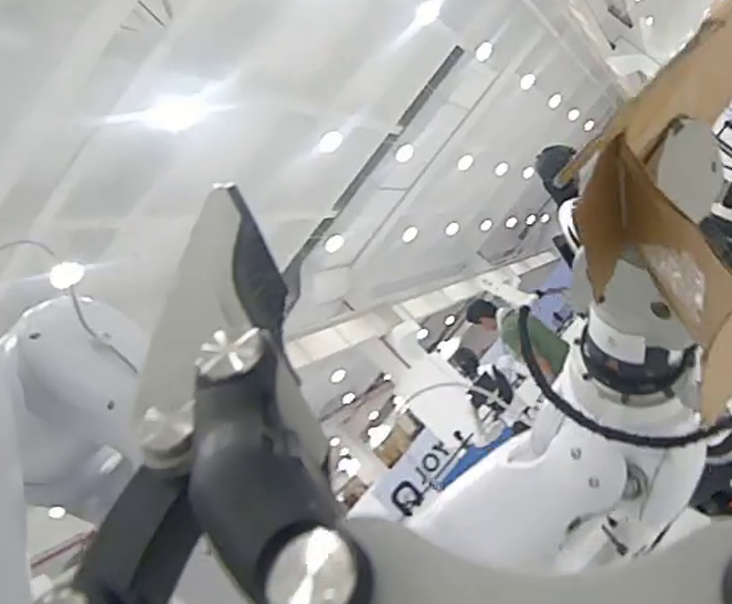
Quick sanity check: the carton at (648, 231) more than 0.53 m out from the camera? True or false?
False.
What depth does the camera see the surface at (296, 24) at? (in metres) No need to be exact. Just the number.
5.0
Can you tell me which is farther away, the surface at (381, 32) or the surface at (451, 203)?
surface at (451, 203)
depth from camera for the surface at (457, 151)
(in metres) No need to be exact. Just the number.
7.4
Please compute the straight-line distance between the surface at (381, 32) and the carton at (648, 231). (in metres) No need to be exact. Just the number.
5.8
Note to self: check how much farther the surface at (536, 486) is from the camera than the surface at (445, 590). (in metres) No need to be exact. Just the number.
0.3
